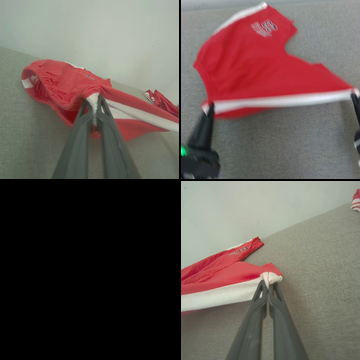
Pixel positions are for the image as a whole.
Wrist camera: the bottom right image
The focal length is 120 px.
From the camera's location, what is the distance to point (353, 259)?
16.8 cm

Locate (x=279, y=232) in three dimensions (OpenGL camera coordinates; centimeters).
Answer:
(2.6, 10.4, -34.6)

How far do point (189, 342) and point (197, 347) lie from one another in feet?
0.096

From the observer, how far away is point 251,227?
556 mm

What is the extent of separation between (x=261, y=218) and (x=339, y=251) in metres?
0.415

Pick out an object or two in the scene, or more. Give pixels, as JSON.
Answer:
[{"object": "garment", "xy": [212, 280]}]

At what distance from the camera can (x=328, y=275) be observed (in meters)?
0.167

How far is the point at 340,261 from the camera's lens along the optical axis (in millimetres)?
175

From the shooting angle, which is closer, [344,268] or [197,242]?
[344,268]

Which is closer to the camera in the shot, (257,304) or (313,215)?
(257,304)

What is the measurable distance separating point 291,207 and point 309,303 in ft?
1.453

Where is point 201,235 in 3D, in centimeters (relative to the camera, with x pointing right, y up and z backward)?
(-33.8, 17.3, -60.7)

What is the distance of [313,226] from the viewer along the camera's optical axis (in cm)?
28.5

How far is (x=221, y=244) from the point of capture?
62.8 cm

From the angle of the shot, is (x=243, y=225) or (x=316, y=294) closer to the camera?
(x=316, y=294)

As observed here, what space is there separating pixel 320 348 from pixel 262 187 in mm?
518

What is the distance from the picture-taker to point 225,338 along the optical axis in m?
0.169

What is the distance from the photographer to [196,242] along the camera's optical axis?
63.6cm
